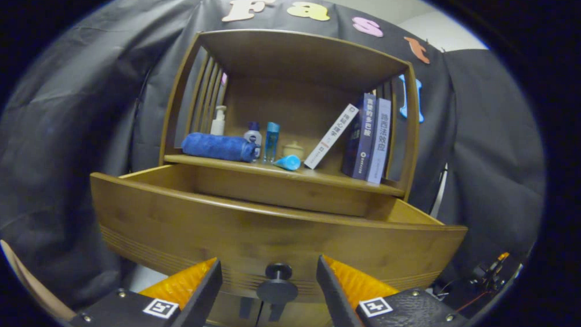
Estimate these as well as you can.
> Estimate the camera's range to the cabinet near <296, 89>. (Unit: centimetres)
Roughly 68.0 centimetres.
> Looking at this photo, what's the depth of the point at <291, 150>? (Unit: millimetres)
Roughly 587 millimetres.
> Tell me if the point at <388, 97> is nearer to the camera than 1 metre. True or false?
True.
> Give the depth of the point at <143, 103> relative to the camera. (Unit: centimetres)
Roughly 57.2 centimetres.
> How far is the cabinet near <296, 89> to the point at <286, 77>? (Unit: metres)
Roughly 0.066 metres.
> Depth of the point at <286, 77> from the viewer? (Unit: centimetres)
Roughly 64.4 centimetres.
